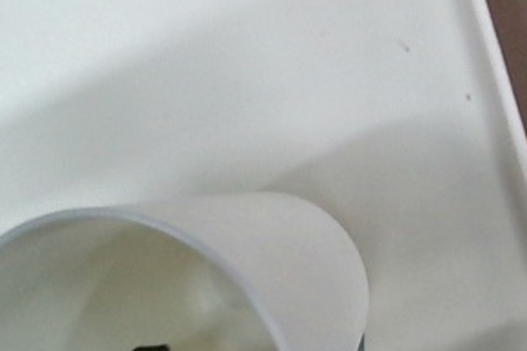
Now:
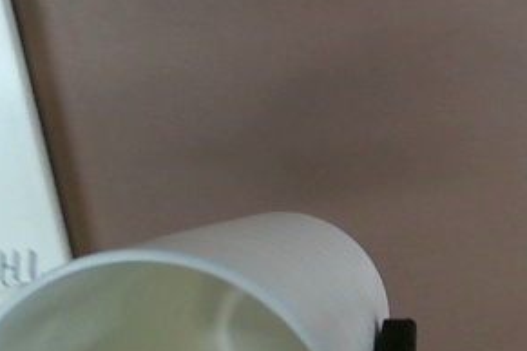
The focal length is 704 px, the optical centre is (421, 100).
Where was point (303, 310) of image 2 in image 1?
moved
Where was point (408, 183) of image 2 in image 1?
out of view
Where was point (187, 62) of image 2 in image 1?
out of view
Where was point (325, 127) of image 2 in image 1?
out of view
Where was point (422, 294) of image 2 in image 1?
out of view
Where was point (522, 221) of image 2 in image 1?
out of view
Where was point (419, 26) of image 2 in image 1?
out of view
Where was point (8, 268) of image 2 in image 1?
out of view
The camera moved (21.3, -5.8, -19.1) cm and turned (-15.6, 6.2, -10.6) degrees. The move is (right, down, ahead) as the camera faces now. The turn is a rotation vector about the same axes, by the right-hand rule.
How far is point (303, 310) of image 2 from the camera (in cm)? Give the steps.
Match in image 1: it moved, so can't triangulate
Depth by eye ≈ 12.4 cm
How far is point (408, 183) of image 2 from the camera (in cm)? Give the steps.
Match in image 1: out of view, so can't triangulate
Depth by eye ≈ 36.8 cm
